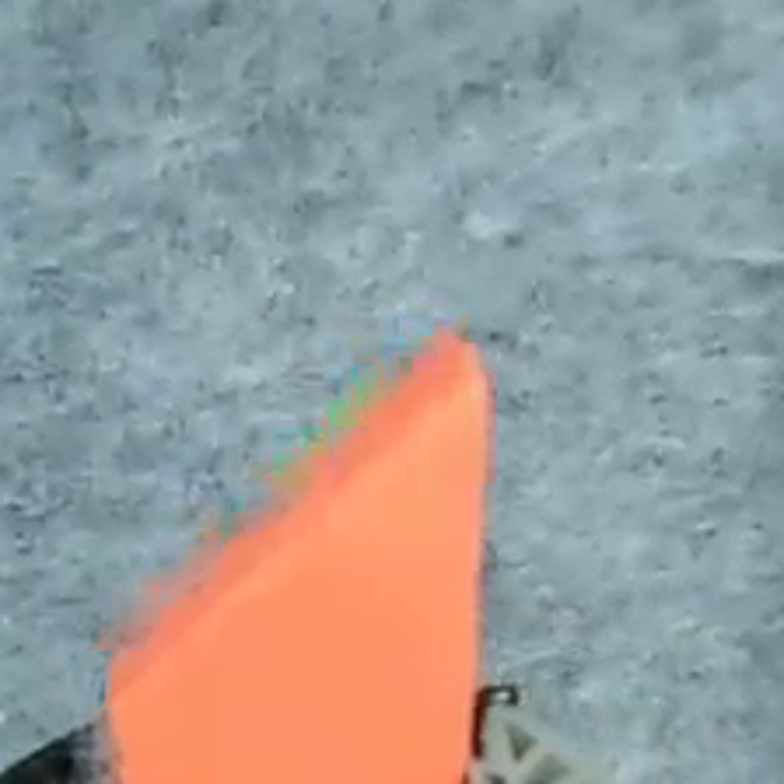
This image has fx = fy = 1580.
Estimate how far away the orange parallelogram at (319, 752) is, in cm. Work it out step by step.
Actual size ≈ 2.6 cm
Edge pixels: (111, 742), (468, 760)
Size in pixels = √((468 − 111)² + (760 − 742)²) = 357 px
Distance = focal length × actual size / size in pixels = 1580 × 2.6 / 357 = 11.5 cm
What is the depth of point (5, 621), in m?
0.144
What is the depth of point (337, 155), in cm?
12.6
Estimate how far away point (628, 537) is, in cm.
13.9
